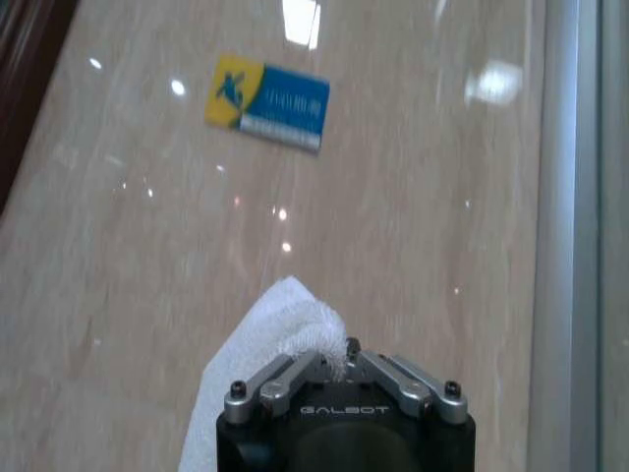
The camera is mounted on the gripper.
[INFO] the spot at pixel <64, 270> camera distance (centimetres): 28
[INFO] the spot at pixel <486, 201> camera distance (centimetres): 32
[INFO] distance between the spot at pixel <64, 270> and the spot at pixel <57, 439> (centimetres): 11
[INFO] the spot at pixel <369, 109> depth from viewpoint (centimetres): 33
